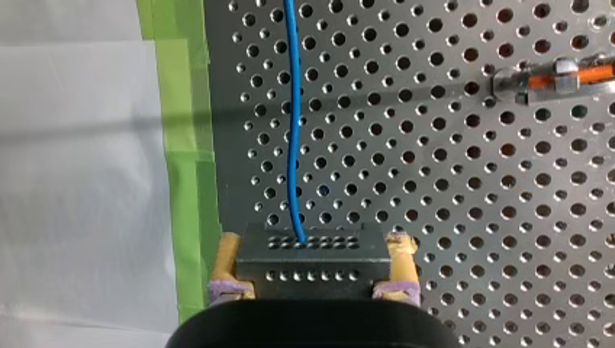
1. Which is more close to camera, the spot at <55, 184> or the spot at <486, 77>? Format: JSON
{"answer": "spot at <486, 77>"}
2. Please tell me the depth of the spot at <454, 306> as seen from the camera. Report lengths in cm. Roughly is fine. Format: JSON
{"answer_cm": 30}
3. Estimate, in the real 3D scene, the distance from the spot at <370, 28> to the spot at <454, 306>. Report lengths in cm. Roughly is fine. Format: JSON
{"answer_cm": 20}
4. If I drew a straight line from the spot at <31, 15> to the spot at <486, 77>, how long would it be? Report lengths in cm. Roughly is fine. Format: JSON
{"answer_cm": 34}
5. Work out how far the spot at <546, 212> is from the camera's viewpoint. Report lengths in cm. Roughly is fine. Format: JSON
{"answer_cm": 28}
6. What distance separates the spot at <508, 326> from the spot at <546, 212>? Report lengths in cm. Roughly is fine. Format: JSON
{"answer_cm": 8}
